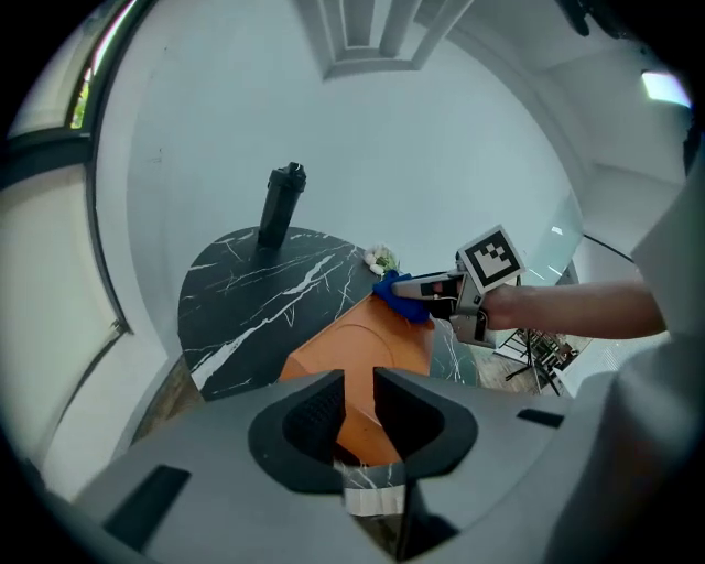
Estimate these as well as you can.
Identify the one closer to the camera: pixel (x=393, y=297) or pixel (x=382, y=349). Pixel (x=382, y=349).
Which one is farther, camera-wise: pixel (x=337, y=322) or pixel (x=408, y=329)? Pixel (x=408, y=329).
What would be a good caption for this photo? A wrist camera looks over a marble-patterned table as a person uses a hand-held gripper near an orange object.
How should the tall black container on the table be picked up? Grip it around the middle of its body and keep it upright as you lift.
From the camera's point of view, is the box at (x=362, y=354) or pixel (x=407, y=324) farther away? Pixel (x=407, y=324).
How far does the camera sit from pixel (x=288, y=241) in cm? About 48.3 cm.
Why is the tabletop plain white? It isn't; it's dark with white veins.
